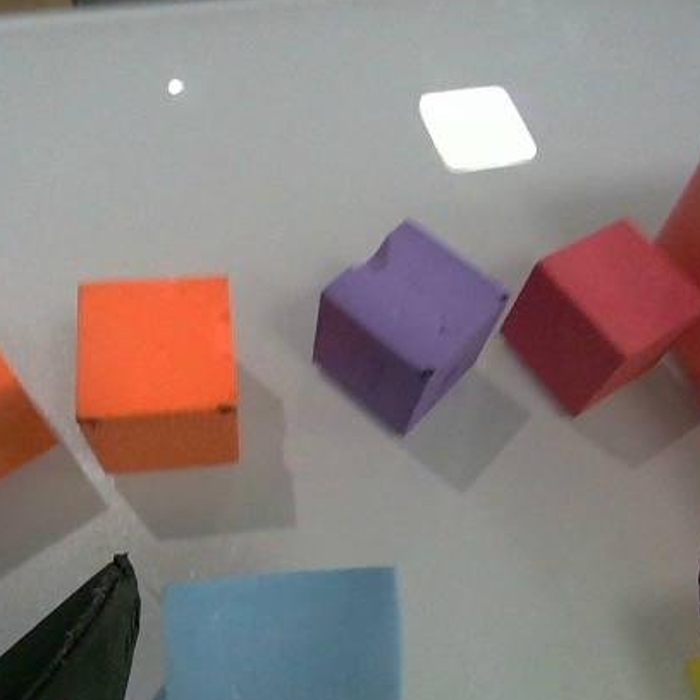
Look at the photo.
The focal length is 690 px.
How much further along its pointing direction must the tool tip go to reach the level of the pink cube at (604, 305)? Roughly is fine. Looking down the gripper's axis, the fingertips are behind the pink cube at (604, 305) by 20 cm.
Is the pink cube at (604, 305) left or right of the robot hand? The pink cube at (604, 305) lies to the gripper's right.
